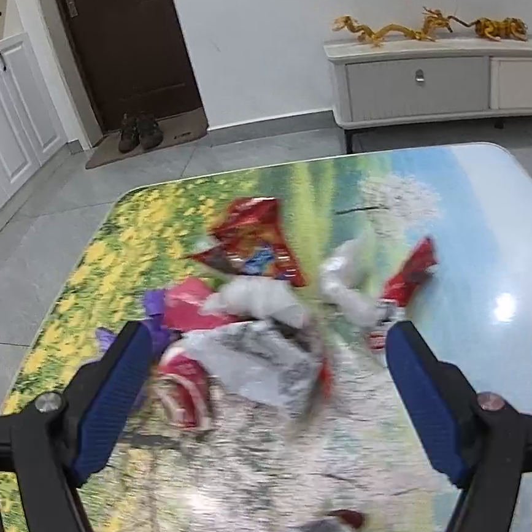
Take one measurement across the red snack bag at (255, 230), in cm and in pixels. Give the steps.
Physical span ≈ 6.2 cm
Edge pixels: (247, 275), (262, 197)
Span in pixels = √((262 − 247)² + (275 − 197)²) = 79 px
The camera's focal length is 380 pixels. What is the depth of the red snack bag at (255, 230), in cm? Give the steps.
Depth = focal length × physical span / span in pixels = 380 × 6.2 / 79 = 29.8 cm
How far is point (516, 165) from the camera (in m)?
0.412
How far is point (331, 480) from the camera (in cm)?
19.6
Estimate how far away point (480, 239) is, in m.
0.332
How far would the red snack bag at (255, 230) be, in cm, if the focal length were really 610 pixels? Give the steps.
Depth = focal length × physical span / span in pixels = 610 × 6.2 / 79 = 47.9 cm
